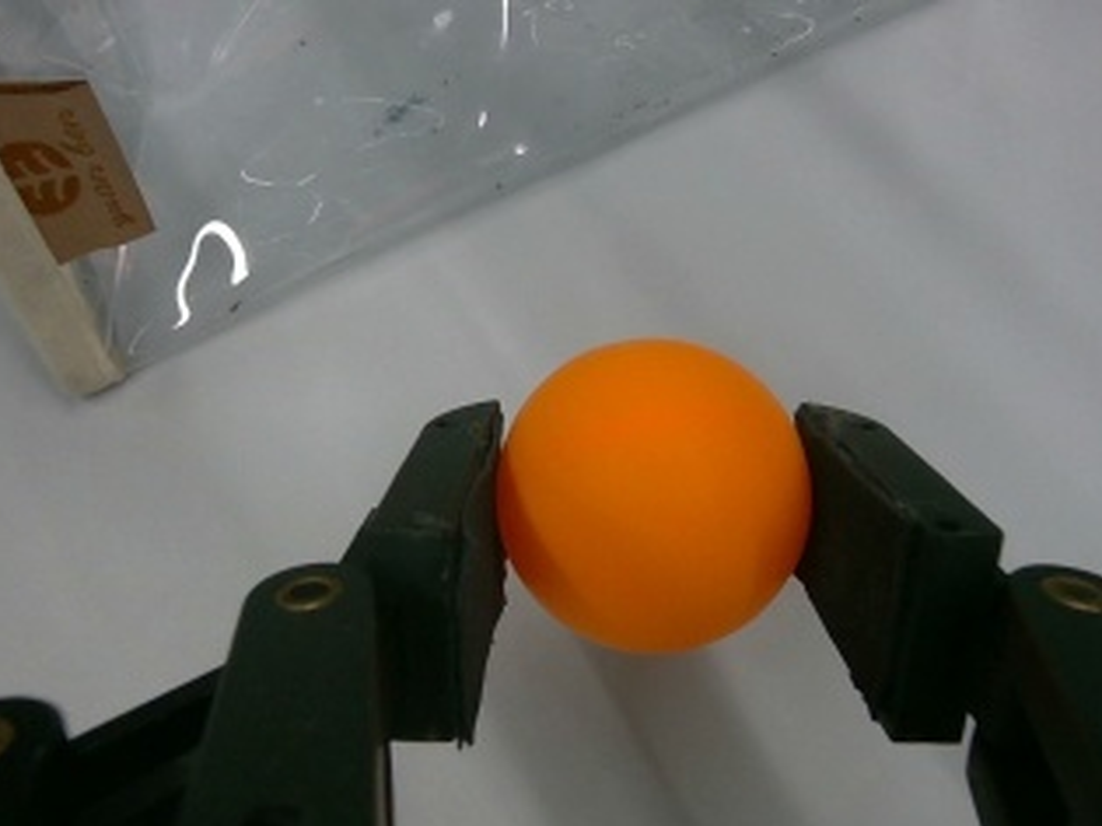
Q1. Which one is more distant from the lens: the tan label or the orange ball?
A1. tan label

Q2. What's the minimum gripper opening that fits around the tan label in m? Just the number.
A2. 0.019

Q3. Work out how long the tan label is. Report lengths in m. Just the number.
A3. 0.029

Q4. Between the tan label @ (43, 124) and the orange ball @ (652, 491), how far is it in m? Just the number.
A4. 0.122

